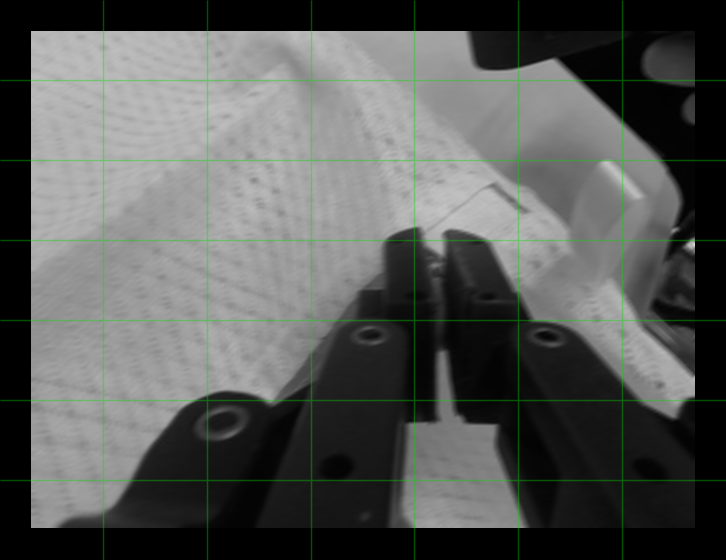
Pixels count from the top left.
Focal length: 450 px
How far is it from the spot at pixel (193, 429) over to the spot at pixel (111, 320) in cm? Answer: 8.7 cm.
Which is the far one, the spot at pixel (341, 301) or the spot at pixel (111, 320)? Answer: The spot at pixel (341, 301).
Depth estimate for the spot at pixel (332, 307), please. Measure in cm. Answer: 16.0 cm.
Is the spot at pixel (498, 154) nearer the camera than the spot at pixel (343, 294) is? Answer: No.
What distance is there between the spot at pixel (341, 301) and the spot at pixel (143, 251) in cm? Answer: 6.3 cm.
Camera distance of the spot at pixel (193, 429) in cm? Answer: 6.1 cm.
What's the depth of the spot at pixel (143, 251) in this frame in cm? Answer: 14.0 cm.
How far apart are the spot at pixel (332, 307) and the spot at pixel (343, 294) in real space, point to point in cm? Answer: 0.6 cm.
